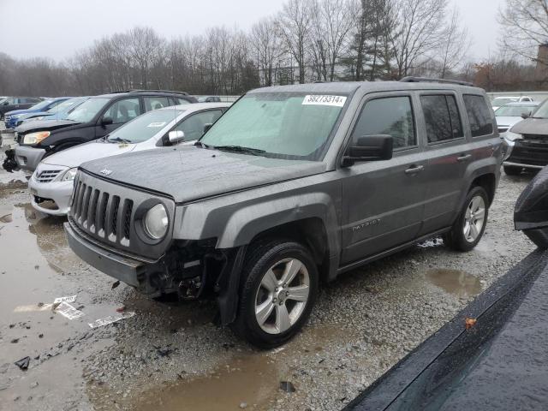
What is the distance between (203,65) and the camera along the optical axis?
1619 cm

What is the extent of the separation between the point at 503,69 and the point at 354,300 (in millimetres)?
52026

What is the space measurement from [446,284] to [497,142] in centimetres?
201

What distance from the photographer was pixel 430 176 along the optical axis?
13.3 feet

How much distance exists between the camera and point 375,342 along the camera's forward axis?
10.5 ft

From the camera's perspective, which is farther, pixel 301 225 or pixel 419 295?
pixel 419 295

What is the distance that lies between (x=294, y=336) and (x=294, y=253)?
0.71 metres

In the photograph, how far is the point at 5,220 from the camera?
6562 mm

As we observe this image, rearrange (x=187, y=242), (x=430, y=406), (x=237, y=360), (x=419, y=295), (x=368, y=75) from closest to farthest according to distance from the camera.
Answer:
(x=430, y=406)
(x=187, y=242)
(x=237, y=360)
(x=419, y=295)
(x=368, y=75)

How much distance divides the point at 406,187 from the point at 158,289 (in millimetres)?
2380

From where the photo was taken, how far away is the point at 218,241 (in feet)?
8.45

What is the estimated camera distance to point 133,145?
6305mm

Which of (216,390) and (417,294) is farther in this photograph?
(417,294)

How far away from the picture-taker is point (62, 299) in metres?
3.92

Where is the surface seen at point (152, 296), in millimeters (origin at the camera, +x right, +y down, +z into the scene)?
(-822, 618, 2844)

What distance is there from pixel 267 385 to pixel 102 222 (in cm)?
160

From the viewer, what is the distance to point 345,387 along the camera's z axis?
8.89 ft

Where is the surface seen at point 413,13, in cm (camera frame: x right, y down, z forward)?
(1506, -2080, 4538)

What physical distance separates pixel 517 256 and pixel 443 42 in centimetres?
4708

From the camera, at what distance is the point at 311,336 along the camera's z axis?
3.30m

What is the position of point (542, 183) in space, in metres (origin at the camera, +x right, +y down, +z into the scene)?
(1.61, -0.13, 2.51)

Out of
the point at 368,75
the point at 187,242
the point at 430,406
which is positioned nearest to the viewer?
the point at 430,406

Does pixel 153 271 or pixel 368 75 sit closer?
pixel 153 271
